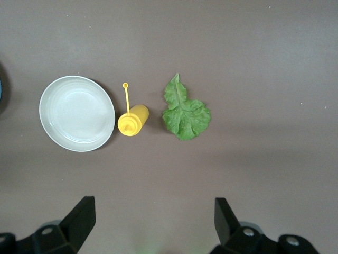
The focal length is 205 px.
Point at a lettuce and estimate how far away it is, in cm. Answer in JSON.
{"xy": [183, 112], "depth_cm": 53.0}
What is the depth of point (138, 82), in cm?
52.7
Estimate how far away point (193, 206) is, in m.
0.611
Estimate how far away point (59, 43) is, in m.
0.508
